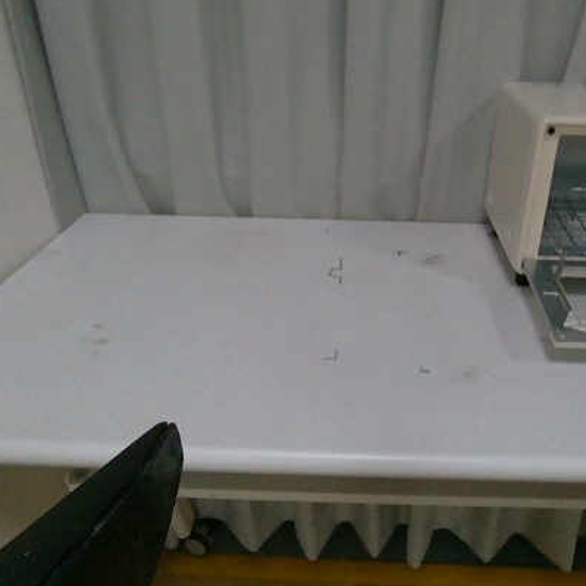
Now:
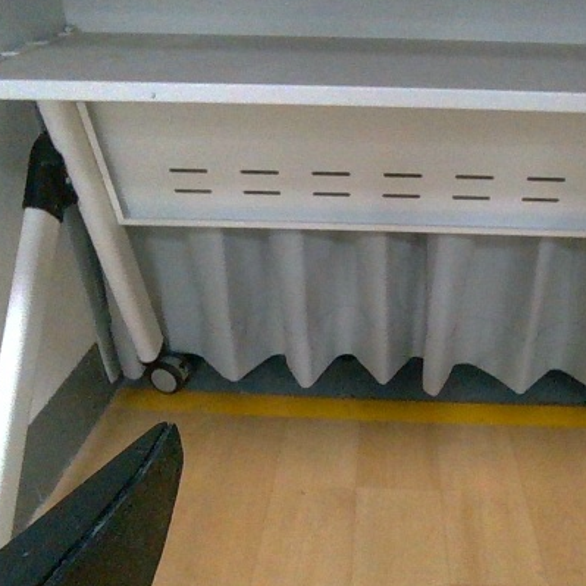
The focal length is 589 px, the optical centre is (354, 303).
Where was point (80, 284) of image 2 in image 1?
hidden
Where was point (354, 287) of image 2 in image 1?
hidden
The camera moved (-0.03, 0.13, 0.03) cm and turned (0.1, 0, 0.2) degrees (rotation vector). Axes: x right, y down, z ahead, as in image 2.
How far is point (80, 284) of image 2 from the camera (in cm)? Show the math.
Same point in image 1: hidden, so can't triangulate
Depth ≈ 88.1 cm
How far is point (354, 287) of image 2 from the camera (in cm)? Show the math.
Same point in image 1: hidden, so can't triangulate
Depth ≈ 89.1 cm
